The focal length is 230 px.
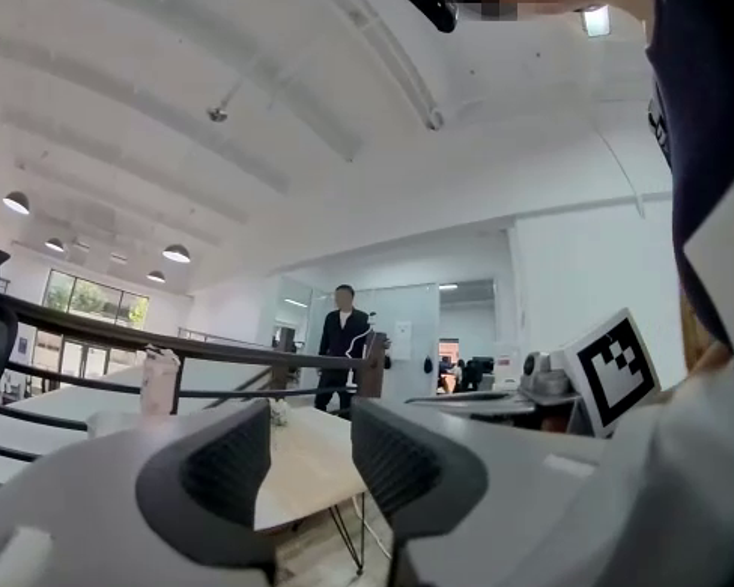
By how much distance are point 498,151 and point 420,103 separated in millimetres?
887

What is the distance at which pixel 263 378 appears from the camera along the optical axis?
256.4 centimetres

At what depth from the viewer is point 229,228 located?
14.891ft

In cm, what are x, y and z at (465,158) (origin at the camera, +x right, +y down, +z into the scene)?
(100.7, -129.4, 202.0)

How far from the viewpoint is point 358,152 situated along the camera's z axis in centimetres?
292.5

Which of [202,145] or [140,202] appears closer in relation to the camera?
[202,145]

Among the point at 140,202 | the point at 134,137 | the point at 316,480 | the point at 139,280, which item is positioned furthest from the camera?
the point at 139,280

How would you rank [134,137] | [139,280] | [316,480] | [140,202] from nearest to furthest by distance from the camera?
[316,480] → [134,137] → [140,202] → [139,280]

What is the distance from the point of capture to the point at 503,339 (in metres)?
3.202

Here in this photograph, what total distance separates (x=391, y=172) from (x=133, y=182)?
189.10 inches

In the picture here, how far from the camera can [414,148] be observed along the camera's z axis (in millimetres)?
2395

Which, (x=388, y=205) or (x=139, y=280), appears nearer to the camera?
(x=388, y=205)

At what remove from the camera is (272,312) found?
3.855m

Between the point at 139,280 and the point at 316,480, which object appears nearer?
the point at 316,480

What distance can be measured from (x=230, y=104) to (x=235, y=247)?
3.124 metres

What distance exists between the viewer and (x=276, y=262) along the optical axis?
133.55 inches

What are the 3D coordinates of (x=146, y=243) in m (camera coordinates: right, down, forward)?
(-5.967, -1.435, 4.342)

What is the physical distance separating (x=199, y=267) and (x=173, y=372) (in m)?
6.707

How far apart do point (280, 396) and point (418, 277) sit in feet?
11.118

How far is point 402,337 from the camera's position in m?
4.068

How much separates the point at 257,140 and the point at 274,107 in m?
0.652

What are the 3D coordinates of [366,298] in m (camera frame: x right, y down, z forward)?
(-0.012, 0.109, 4.729)

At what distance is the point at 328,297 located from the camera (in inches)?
204.88
